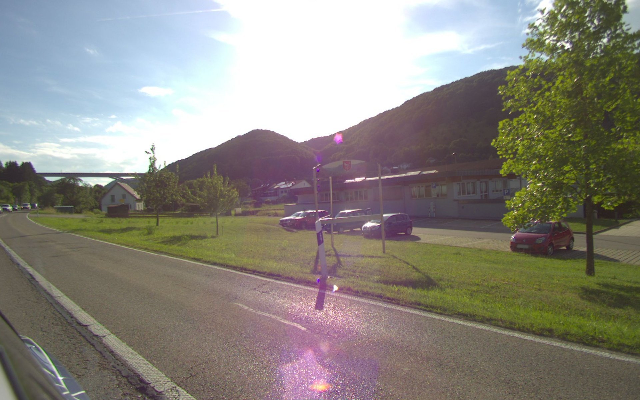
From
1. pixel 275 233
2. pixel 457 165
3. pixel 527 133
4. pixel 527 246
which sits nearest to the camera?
pixel 527 133

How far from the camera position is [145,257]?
950cm

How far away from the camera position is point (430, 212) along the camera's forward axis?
36.9 metres

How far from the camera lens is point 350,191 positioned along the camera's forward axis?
48.3 m

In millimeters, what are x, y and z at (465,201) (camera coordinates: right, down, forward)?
(15572, 250, 34423)

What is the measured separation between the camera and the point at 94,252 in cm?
1070

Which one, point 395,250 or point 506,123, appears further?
point 395,250

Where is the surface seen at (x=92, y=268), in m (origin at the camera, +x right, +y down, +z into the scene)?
(-5.29, 1.60, 7.92)

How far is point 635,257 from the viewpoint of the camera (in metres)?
14.2

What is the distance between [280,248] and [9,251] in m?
9.12

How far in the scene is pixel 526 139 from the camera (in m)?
8.82

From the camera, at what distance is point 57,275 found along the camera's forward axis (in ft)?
23.3

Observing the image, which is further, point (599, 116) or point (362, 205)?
point (362, 205)

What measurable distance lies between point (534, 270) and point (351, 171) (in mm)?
6739

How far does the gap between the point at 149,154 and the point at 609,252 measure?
1276 inches

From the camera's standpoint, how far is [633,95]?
8.55 metres

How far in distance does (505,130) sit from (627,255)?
1113 cm

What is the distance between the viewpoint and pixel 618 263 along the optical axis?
1254cm

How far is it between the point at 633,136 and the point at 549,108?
7.59 ft

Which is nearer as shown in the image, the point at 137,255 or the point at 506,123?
the point at 506,123

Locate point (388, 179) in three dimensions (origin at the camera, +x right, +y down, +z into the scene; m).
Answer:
(9.11, -2.33, 40.97)

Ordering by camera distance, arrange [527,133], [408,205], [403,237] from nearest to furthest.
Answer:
[527,133] → [403,237] → [408,205]

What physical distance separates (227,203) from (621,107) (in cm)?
1912
